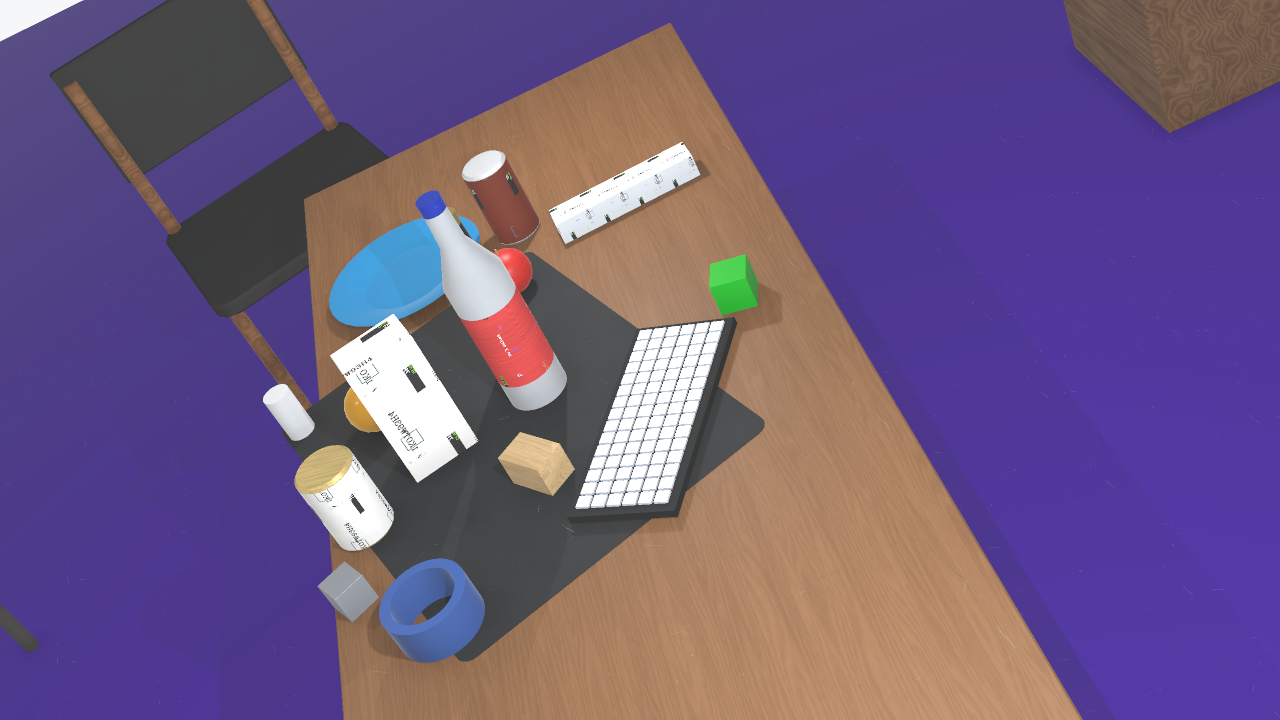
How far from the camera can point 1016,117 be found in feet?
10.057

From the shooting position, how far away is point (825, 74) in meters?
3.464

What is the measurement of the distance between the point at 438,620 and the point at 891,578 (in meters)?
0.467

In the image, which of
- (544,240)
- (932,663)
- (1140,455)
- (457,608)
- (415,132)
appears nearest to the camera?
(932,663)

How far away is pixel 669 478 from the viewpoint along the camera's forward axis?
1.645 m

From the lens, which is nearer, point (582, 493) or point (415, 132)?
point (582, 493)

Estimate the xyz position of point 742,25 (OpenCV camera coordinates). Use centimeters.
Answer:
(25.3, -82.7, 378.2)

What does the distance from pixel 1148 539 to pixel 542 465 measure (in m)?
0.983

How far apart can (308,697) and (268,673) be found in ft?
0.408

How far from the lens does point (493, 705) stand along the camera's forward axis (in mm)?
1527

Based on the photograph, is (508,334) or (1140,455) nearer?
(508,334)

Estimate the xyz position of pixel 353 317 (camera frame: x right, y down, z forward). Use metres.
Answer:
(-0.401, -0.060, 2.142)

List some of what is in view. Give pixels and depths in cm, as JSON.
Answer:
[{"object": "plate", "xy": [392, 276], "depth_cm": 220.4}]

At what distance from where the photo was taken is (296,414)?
6.486 feet

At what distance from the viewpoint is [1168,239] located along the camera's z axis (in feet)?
8.653

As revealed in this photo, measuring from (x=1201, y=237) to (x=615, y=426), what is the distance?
134.3cm

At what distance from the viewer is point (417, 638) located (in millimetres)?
1579

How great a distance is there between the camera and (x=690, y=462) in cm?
166.2
